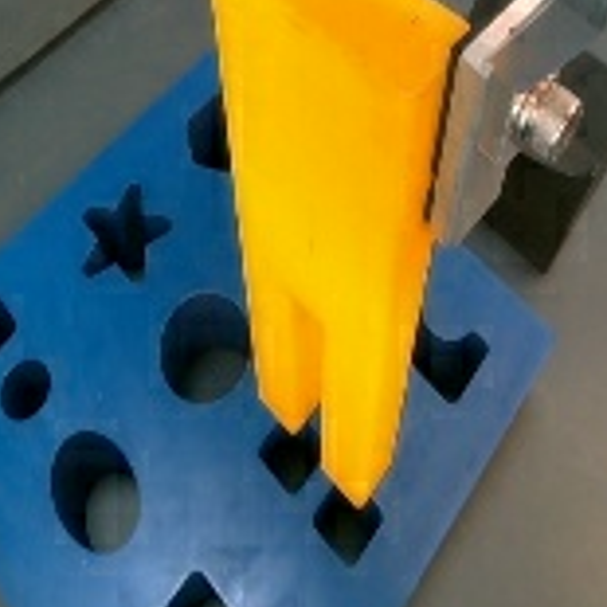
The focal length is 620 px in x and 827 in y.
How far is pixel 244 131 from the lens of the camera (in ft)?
0.481

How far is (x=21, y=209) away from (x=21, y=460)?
15.0 centimetres

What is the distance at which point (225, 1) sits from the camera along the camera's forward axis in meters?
0.127

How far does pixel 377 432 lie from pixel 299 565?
8.6 cm

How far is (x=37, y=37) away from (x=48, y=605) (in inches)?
11.41

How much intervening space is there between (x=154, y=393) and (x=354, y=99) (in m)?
0.197

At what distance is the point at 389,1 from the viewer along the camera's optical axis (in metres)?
0.114

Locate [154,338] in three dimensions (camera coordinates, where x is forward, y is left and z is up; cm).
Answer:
(29.4, 7.0, -1.2)

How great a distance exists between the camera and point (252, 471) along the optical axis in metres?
0.272

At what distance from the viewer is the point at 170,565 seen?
0.849ft

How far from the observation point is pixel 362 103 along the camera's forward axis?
11.2 centimetres

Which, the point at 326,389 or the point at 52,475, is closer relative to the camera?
the point at 326,389

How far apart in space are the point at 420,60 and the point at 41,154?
0.347 metres

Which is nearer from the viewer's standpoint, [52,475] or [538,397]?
[52,475]

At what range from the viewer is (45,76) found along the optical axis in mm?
418

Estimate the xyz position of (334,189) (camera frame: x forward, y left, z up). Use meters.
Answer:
(0.133, -0.007, 0.019)

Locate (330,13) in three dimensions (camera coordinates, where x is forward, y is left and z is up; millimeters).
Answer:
(114, -5, 41)

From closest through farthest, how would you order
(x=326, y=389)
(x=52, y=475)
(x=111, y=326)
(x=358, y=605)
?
(x=326, y=389)
(x=358, y=605)
(x=52, y=475)
(x=111, y=326)

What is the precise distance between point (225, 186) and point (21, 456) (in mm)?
136

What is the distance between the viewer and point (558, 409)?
33.1 cm

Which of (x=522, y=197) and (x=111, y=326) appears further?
(x=522, y=197)

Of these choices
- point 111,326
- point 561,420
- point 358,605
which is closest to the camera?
point 358,605

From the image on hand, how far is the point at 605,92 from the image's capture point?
37.5cm
